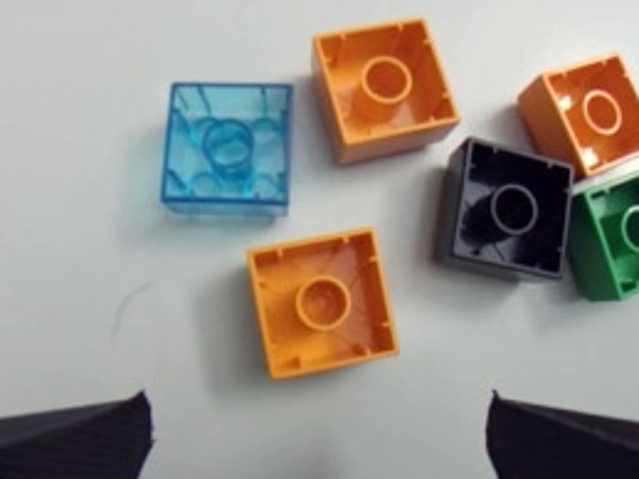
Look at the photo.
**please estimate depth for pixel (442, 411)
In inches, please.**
6.0

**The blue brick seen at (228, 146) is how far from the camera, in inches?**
5.4

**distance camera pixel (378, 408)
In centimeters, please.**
15.1

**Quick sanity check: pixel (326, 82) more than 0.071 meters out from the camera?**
Yes

